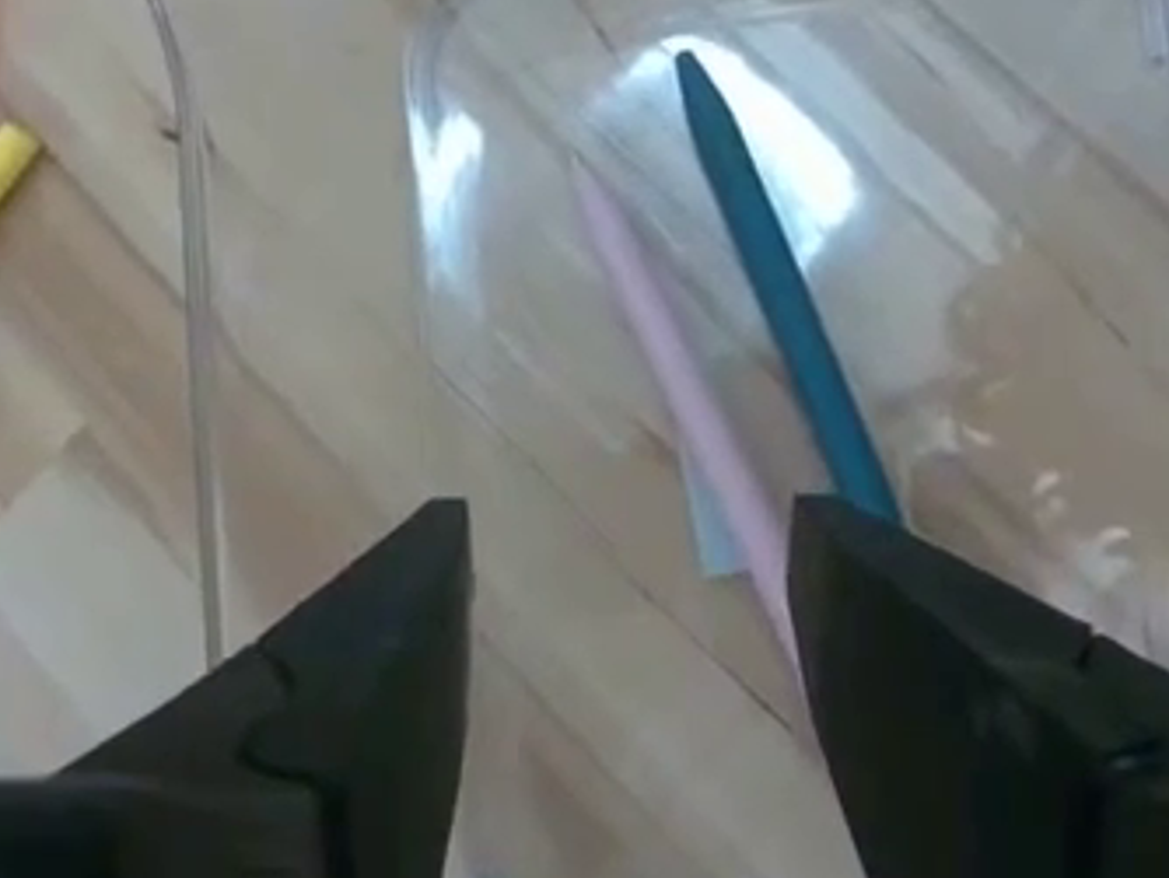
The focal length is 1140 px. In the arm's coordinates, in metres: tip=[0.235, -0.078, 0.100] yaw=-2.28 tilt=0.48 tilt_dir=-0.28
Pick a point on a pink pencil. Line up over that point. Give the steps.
Pink pencil: pixel (701, 421)
Where the gripper would land: (698, 481)
Offset right in the picture ~ 0.001 m
Offset up in the picture ~ 0.011 m
Picture right, in the arm's axes = (cos(yaw), sin(yaw)) = (cos(-2.28), sin(-2.28)) = (-0.651, -0.759)
Picture up, in the arm's axes = (-sin(yaw), cos(yaw)) = (0.759, -0.651)
Move = offset right * picture right + offset up * picture up = 0.001 * (-0.651, -0.759) + 0.011 * (0.759, -0.651) = (0.008, -0.008) m
Target = tip + move = (0.235, -0.078) + (0.008, -0.008) = (0.243, -0.086) m
Distance to move = sqrt(0.008**2 + (-0.008)**2) = 0.011 m
Lined up already (within 0.02 m)? 0.011 < 0.02, so yes
